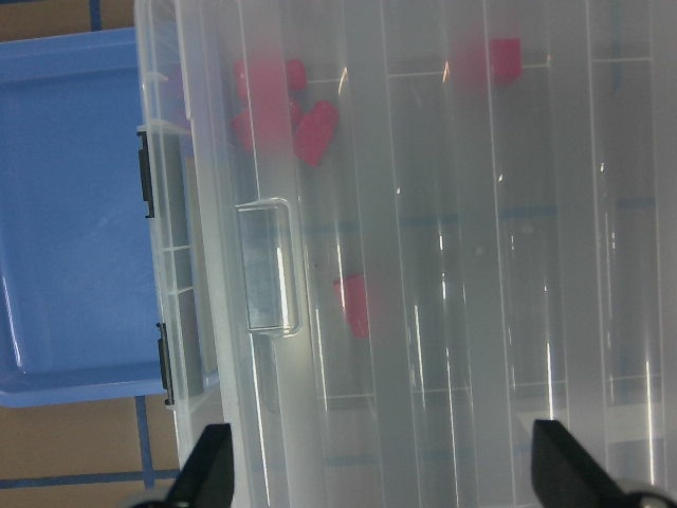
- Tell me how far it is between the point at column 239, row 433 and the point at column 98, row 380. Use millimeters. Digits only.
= 215
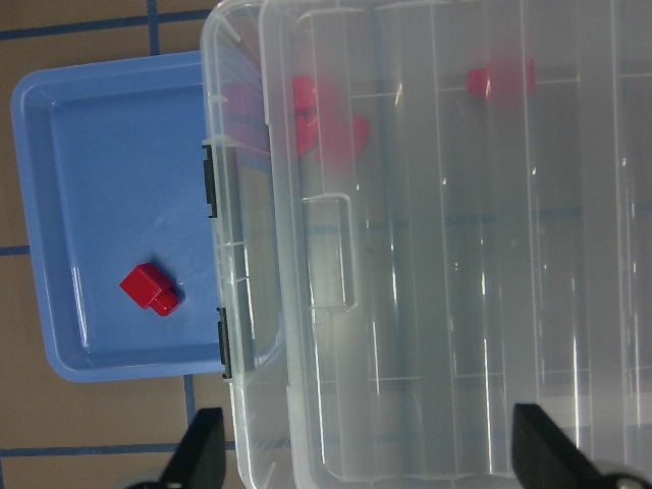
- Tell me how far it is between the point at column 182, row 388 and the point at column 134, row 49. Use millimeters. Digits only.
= 373
